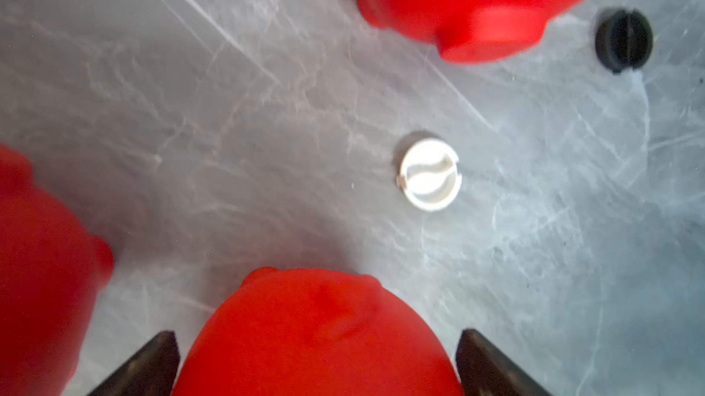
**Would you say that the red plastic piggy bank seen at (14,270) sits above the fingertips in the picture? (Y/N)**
Y

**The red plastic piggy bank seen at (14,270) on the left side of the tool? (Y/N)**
Y

